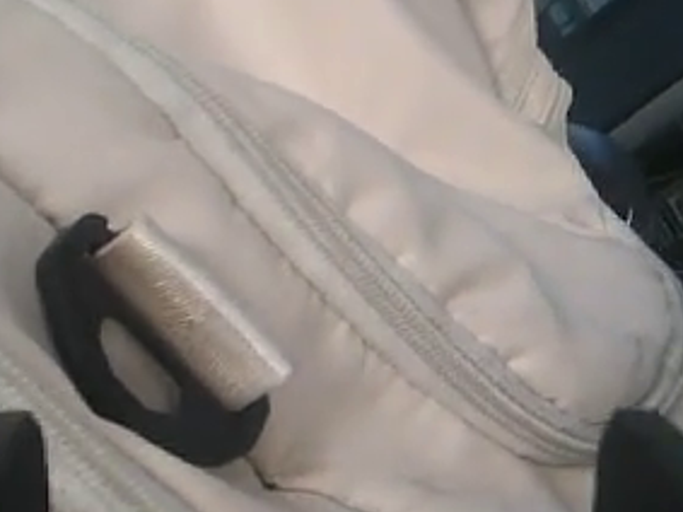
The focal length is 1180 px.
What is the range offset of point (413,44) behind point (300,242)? 7.3 in
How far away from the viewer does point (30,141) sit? 7.8 in
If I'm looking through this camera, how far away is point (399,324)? 9.4 in
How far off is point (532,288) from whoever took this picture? 10.2 in
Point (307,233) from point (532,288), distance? 2.3 in
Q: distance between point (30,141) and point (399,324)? 3.2 in
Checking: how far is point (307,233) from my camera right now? 9.0 in
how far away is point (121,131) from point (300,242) 1.6 in
